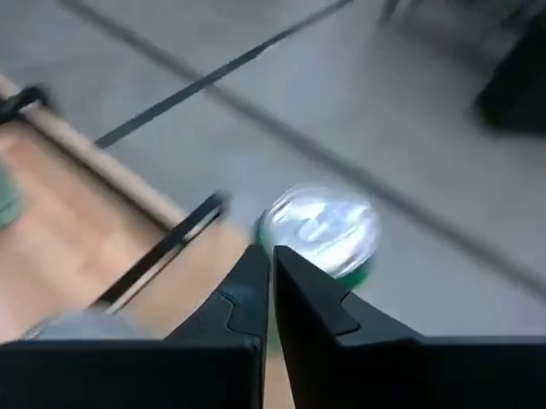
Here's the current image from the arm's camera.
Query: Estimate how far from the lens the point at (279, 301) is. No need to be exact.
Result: 0.1 m.
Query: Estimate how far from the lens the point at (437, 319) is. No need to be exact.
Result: 1.4 m.
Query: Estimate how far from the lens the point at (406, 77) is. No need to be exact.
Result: 2.3 m.
